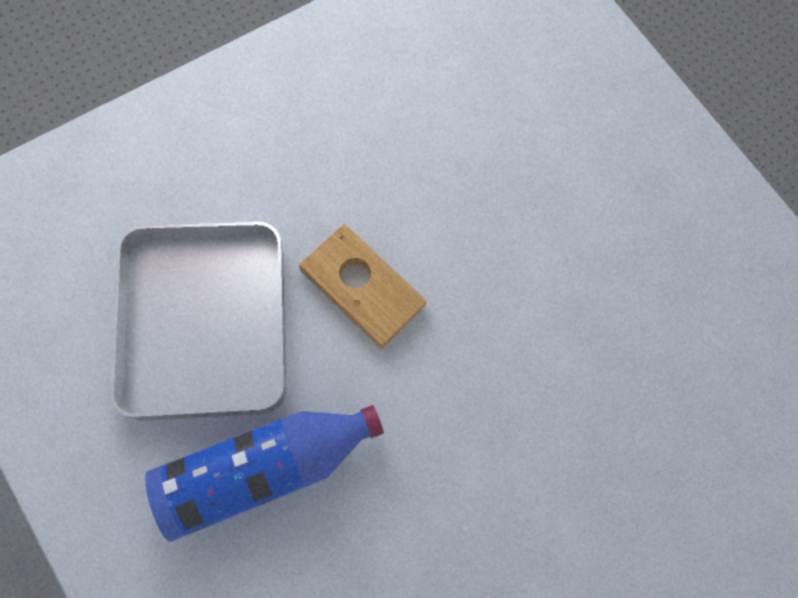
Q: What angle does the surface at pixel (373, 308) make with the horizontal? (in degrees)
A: 0
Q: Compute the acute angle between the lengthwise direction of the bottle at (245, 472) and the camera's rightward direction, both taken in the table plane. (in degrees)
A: 22
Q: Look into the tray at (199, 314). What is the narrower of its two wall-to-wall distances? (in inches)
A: 6
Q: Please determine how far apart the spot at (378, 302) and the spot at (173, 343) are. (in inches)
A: 8
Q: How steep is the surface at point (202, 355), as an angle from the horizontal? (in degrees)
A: 0
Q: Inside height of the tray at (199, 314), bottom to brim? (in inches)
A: 1
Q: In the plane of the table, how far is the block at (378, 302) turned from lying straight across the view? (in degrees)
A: 44
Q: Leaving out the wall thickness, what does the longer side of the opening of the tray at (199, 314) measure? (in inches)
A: 7
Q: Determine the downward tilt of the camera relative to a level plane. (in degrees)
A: 73
